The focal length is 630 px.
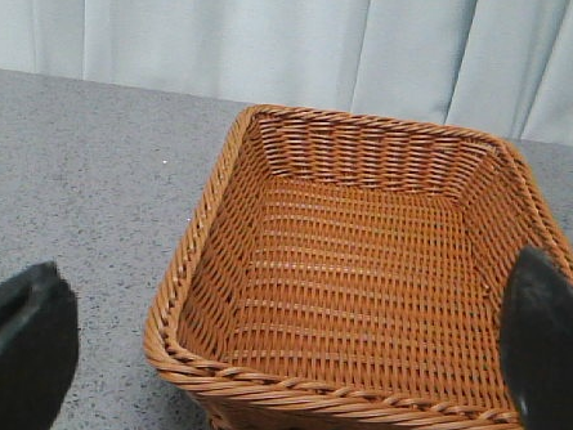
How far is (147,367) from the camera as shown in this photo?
36.9 centimetres

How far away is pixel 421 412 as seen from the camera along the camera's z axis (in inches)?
10.77

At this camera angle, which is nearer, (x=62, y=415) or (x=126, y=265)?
(x=62, y=415)

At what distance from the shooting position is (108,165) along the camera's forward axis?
0.57 meters

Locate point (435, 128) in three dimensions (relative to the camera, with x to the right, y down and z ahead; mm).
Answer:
(134, -78, 558)

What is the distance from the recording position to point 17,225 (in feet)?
1.56

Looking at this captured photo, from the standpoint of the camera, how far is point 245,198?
0.48 meters

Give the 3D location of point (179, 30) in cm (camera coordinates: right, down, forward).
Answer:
(-12.0, -20.8, 70.3)

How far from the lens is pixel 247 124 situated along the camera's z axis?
52.1 centimetres

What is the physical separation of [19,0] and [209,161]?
11.81 inches

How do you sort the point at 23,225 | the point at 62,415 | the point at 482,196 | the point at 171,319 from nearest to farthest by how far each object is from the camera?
the point at 171,319, the point at 62,415, the point at 23,225, the point at 482,196

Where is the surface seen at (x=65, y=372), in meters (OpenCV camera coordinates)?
(-0.033, 0.024, 0.099)

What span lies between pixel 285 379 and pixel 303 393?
0.035 ft

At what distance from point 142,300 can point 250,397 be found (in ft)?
0.54

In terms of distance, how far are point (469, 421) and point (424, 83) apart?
20.19 inches

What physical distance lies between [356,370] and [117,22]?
0.50 m

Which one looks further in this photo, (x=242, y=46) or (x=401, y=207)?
(x=242, y=46)

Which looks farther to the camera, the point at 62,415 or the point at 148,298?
the point at 148,298

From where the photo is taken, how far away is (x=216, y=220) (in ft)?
1.30

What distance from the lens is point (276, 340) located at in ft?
1.25

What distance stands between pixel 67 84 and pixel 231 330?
1.524ft

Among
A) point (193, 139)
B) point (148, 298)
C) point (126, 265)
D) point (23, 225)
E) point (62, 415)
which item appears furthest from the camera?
point (193, 139)

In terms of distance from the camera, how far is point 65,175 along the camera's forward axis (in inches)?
21.52
